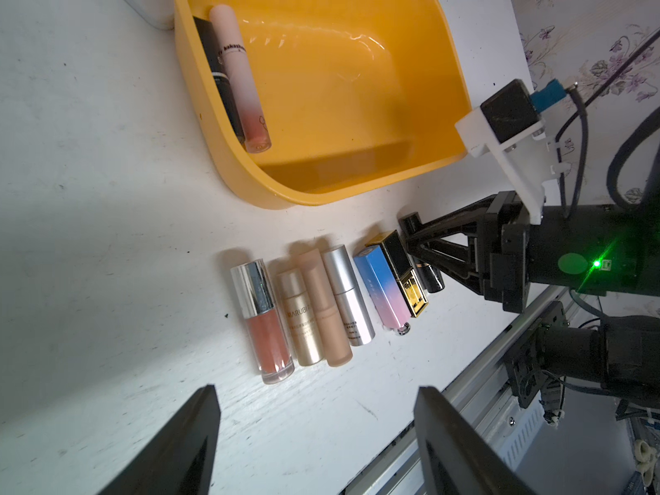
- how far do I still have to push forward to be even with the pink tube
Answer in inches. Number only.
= 6.7
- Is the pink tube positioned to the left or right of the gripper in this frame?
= left
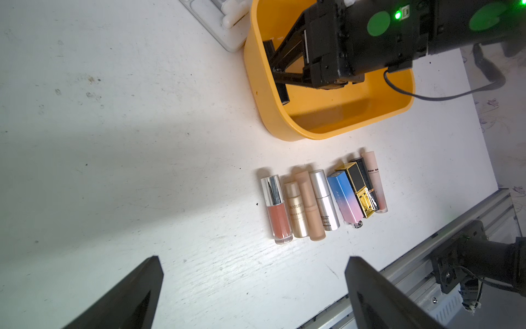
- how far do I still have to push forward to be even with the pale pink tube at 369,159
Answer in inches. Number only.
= 7.9
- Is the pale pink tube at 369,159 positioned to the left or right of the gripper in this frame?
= right
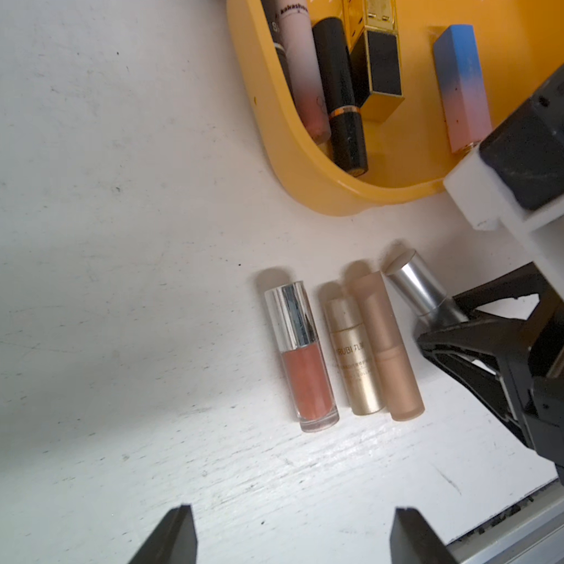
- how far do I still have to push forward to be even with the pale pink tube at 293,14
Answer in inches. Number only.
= 7.3
